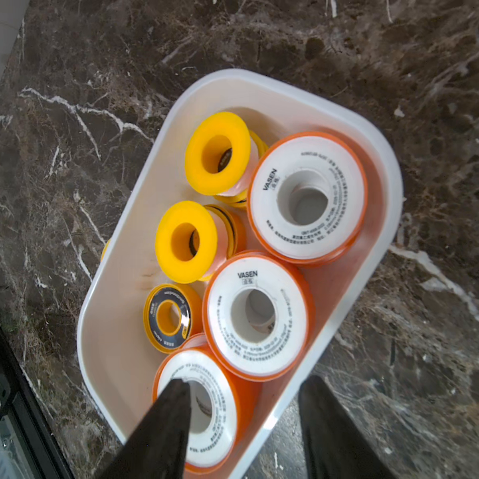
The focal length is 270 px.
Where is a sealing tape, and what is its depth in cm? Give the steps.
Position in the image: (270, 195)
Endpoints: (249, 192), (366, 204)
Span in pixels = √((366 − 249)² + (204 − 192)²) = 118 px
Physical span ≈ 6.9 cm
Depth = focal length × physical span ÷ span in pixels = 270 × 6.9 ÷ 118 = 15.8 cm
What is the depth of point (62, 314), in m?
0.333
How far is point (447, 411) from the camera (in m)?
0.165
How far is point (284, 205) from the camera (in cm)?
16.8
